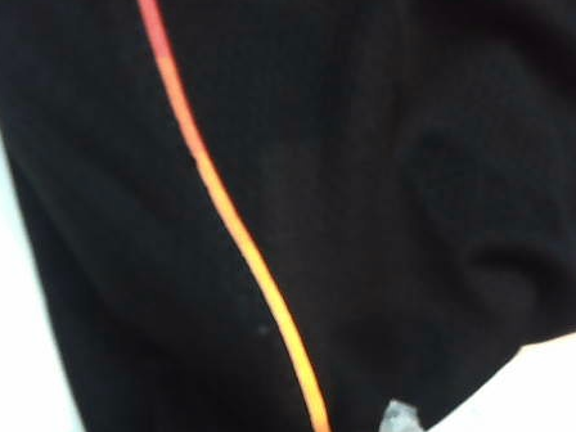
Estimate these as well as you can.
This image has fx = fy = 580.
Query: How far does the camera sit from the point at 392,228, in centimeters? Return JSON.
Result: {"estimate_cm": 13.5}
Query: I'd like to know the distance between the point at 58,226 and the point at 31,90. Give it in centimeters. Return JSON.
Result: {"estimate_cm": 2.6}
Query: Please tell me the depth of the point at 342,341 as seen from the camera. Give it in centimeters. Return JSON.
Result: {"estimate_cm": 13.2}
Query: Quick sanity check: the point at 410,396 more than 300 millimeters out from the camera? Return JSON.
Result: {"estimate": false}
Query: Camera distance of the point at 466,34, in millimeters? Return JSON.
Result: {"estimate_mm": 137}
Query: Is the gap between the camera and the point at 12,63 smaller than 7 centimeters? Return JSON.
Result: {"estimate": false}
